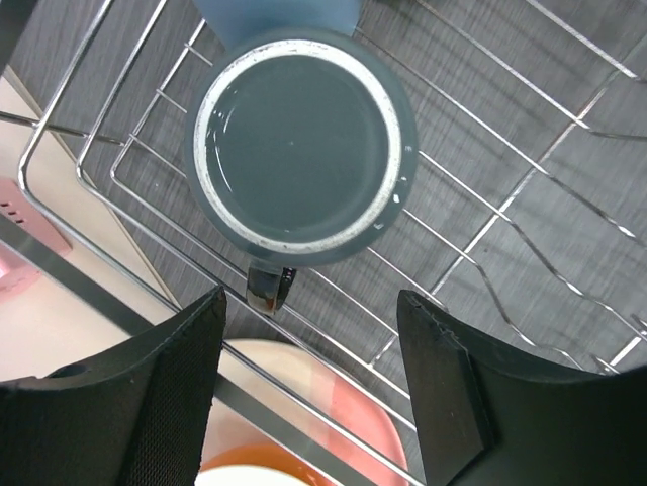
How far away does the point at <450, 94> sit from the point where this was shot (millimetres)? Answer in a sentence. The picture puts the point at <450, 94> at a depth of 231 mm.
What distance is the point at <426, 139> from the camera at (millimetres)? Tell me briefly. The point at <426, 139> is at a depth of 236 mm.
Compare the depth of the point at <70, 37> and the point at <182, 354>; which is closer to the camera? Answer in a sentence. Weighing the point at <70, 37> against the point at <182, 354> for camera distance, the nearer is the point at <182, 354>.
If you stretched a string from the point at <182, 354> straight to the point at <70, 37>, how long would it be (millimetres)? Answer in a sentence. As the crow flies, the point at <182, 354> to the point at <70, 37> is 248 mm.
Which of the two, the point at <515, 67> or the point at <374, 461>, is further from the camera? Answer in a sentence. Of the two, the point at <515, 67> and the point at <374, 461>, the farther is the point at <374, 461>.
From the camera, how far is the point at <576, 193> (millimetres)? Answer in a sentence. The point at <576, 193> lies at roughly 232 mm from the camera.
